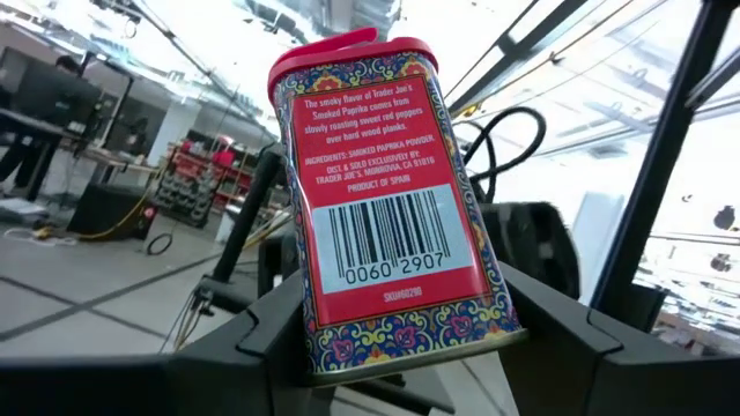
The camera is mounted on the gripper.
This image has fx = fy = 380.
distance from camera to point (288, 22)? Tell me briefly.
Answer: Roughly 444.4cm.
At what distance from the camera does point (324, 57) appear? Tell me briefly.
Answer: Approximately 9.4cm.
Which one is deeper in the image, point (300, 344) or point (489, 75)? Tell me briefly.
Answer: Point (489, 75) is the farther one.
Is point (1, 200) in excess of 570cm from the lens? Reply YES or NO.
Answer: NO
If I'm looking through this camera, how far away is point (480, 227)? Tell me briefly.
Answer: 7.9cm.
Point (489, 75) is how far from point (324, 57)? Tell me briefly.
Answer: 332.8cm or so.
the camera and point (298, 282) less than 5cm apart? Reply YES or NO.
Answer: NO
